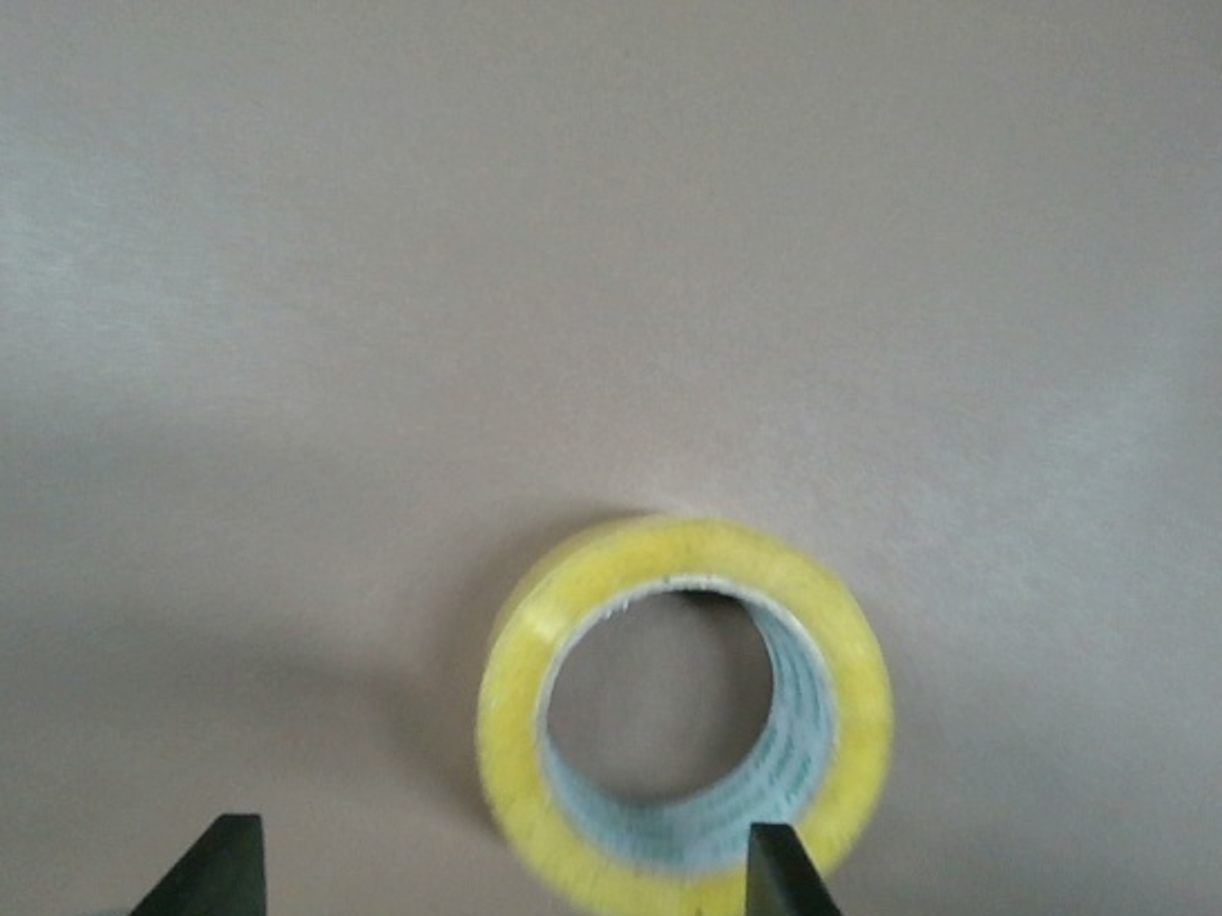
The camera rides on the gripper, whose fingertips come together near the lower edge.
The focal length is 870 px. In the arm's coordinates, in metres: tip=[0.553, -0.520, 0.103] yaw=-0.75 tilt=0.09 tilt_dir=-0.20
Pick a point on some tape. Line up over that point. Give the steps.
Tape: pixel (646, 865)
Going straight down, the gripper lands at: (504, 783)
Gap right in the image ≈ 0.037 m
Gap up in the image ≈ -0.025 m
Image right, in the arm's axes = (cos(yaw), sin(yaw)) = (cos(-0.75), sin(-0.75)) = (0.732, -0.682)
Image up, in the arm's axes = (-sin(yaw), cos(yaw)) = (0.682, 0.732)
Move = gap right × image right + gap up × image up = 0.037 × (0.732, -0.682) + (-0.025) × (0.682, 0.732) = (0.010, -0.044) m
Target = tip + move = (0.553, -0.520) + (0.010, -0.044) = (0.563, -0.564) m
Distance to move = √(0.010² + (-0.044)²) = 0.045 m
Lined up before the move (within 0.02 m)? 0.045 ≥ 0.02, so no
